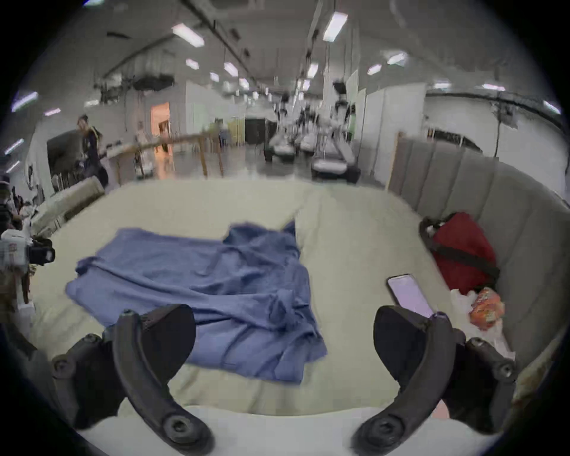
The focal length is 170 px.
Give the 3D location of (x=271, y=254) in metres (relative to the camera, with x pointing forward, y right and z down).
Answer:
(0.357, -0.030, 0.057)

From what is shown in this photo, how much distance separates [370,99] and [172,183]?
3.773m

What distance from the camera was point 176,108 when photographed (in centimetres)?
462.8

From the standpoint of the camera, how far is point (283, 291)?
270 mm

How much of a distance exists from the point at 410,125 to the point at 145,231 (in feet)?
9.564

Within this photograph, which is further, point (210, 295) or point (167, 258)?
point (167, 258)

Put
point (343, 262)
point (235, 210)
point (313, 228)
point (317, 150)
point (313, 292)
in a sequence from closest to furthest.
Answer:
point (313, 292) < point (343, 262) < point (313, 228) < point (235, 210) < point (317, 150)

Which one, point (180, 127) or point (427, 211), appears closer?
point (427, 211)

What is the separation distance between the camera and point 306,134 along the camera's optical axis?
4.217 metres

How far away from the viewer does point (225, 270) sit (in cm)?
30.6

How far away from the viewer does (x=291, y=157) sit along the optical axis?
344.6 centimetres

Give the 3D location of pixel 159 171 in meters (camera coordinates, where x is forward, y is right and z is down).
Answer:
(3.437, -3.286, -1.471)

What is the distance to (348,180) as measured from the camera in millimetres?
2167

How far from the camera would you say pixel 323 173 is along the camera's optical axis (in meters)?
2.189

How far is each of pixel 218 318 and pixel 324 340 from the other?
0.167m

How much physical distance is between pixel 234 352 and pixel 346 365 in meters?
0.162

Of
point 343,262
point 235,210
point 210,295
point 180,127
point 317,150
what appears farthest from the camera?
point 180,127

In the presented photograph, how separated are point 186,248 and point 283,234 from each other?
0.245 meters

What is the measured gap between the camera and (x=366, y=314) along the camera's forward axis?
25.8 centimetres

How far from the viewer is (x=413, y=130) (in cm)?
161.0

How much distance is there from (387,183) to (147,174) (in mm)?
4627

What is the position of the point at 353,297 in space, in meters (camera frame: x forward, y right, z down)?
(0.290, 0.131, 0.134)

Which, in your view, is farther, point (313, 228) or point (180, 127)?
point (180, 127)
